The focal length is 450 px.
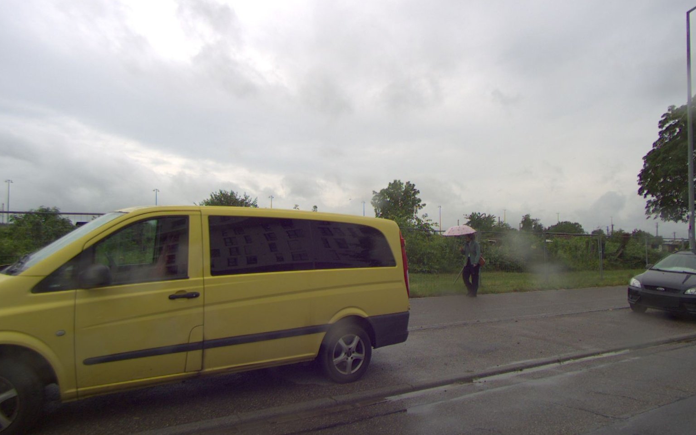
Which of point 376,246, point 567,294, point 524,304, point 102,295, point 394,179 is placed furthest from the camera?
point 394,179

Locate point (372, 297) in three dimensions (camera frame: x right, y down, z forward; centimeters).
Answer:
(28, 90, 518)

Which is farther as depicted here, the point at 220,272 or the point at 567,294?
the point at 567,294

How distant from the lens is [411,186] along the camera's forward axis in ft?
263

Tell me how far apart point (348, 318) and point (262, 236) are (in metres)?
1.50

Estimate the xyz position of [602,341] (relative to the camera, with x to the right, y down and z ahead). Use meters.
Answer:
(4.27, 2.00, 7.59)

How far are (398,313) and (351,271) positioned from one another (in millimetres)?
864

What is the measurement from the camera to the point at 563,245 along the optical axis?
105 feet

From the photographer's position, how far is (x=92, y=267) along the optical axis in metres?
3.67

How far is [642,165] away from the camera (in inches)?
1796

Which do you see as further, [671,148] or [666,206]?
[666,206]

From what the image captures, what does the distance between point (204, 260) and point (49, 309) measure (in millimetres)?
1286

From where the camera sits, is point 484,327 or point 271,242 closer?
point 271,242

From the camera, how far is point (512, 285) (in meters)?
14.6

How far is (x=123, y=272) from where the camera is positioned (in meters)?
3.77

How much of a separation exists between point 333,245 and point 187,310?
1.68 m

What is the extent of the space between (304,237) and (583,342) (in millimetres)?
5450

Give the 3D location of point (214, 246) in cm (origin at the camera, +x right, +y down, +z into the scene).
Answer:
(-128, 27, 423)

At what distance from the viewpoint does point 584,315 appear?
10.0 meters

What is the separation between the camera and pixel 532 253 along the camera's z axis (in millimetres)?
27327

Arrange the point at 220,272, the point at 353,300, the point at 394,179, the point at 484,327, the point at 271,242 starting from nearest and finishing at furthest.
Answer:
the point at 220,272
the point at 271,242
the point at 353,300
the point at 484,327
the point at 394,179

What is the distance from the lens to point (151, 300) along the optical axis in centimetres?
384

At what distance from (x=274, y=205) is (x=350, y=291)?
4.12 ft
